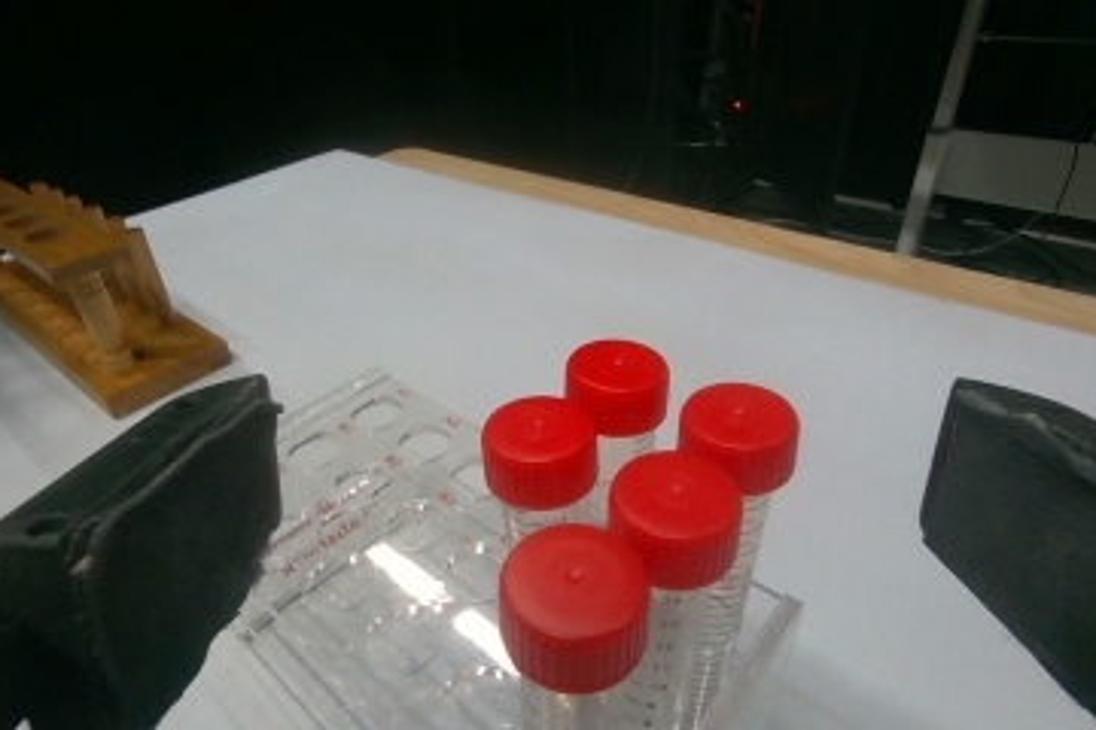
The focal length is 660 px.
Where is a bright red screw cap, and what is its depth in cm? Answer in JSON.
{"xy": [741, 427], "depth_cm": 11.6}
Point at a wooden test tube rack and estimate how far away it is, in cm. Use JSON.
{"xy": [65, 278], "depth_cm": 29.5}
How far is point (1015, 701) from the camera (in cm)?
19.8
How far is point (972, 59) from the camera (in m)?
1.534
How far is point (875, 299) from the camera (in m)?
0.401
